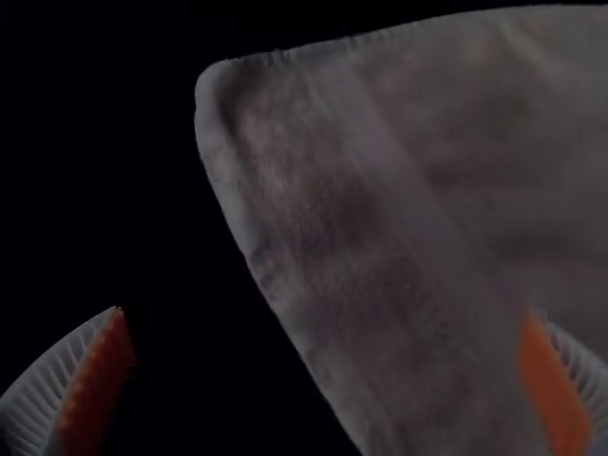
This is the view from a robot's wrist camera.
**Which is the closer of the two, the spot at [89, 351] or the spot at [451, 200]?**
the spot at [89, 351]

**So how far away from us is the towel near [342, 210] in this picture? I need it in inches.**
9.2 inches

